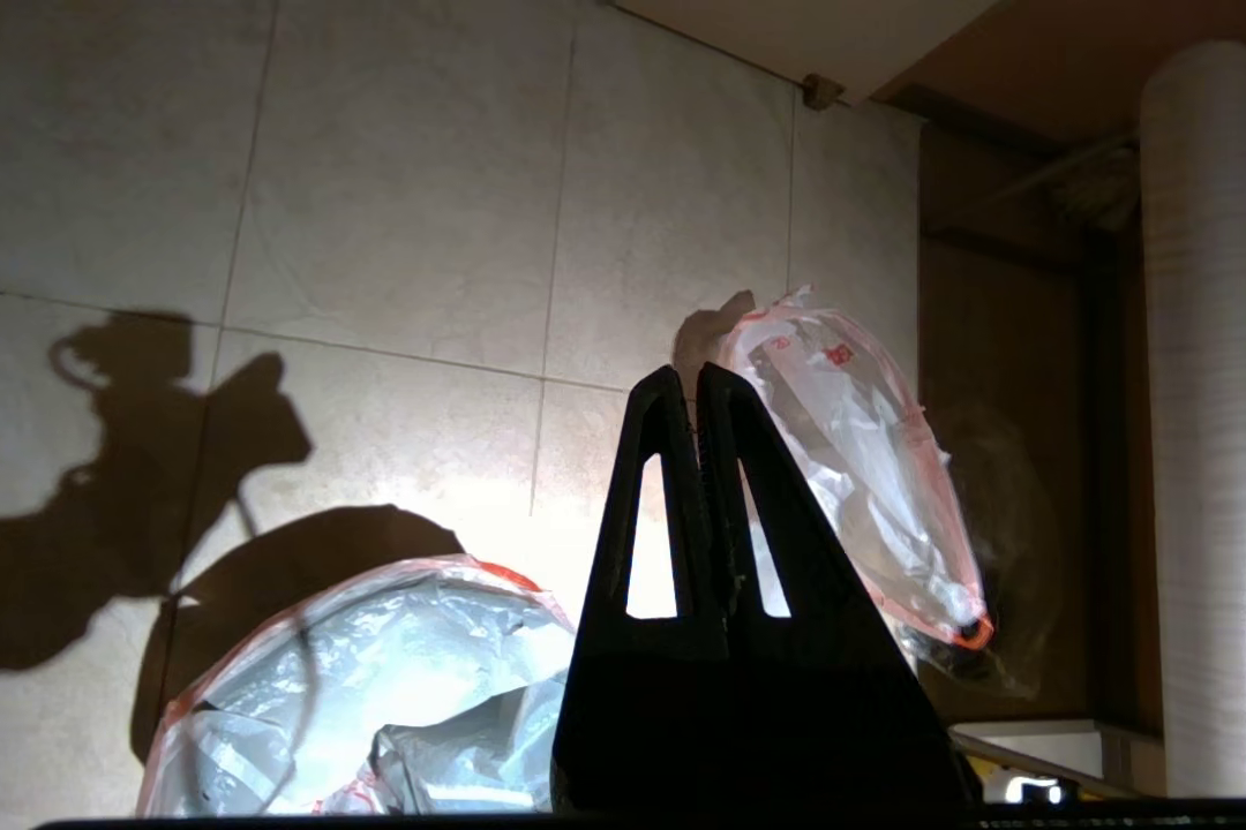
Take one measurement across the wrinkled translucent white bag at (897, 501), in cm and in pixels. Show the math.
True size: about 36.5 cm
Endpoints: (769, 307), (988, 639)
Size in pixels = sqrt((988 - 769)^2 + (639 - 307)^2) = 398 px
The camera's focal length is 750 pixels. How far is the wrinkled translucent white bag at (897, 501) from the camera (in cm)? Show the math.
Depth = focal length * true size / size in pixels = 750 * 36.5 / 398 = 68.8 cm
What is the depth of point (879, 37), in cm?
90.5
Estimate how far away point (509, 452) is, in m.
0.778
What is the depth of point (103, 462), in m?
0.637
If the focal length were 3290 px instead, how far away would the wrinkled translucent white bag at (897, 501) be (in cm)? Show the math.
Depth = focal length * true size / size in pixels = 3290 * 36.5 / 398 = 301.7 cm
